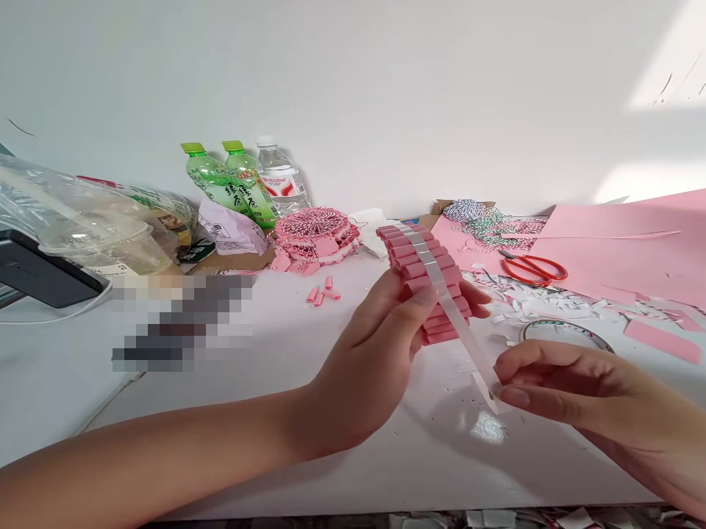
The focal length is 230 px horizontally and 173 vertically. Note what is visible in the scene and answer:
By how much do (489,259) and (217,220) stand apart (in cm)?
44.0

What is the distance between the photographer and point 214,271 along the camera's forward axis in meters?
0.436

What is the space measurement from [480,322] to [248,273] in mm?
363

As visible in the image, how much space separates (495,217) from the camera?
0.443 meters

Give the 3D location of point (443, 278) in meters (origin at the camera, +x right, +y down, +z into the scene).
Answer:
(0.052, 0.011, 0.128)

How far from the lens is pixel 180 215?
0.473 meters

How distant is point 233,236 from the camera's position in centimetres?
40.8

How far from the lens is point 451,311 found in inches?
4.96

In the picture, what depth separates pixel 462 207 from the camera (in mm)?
442

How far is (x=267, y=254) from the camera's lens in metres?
0.461

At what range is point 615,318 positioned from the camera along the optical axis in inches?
9.06

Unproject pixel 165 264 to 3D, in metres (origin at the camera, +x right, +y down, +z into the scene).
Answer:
(-0.261, 0.001, 0.383)

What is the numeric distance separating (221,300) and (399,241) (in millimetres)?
303

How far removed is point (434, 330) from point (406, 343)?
4.4cm

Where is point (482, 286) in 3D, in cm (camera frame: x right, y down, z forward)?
(18.8, 4.2, 31.4)

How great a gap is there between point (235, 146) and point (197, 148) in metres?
0.069

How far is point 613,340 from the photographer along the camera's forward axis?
0.209 meters
